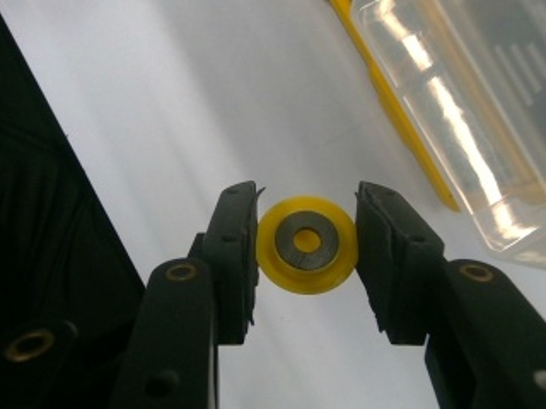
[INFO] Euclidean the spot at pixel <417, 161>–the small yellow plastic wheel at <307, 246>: 0.31 meters
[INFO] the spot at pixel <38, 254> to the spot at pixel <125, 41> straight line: 0.24 meters
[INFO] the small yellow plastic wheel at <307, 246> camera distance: 0.09 meters
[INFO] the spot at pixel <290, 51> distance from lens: 0.36 meters
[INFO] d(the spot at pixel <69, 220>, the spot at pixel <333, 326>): 0.30 meters
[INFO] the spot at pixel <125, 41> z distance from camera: 0.36 meters
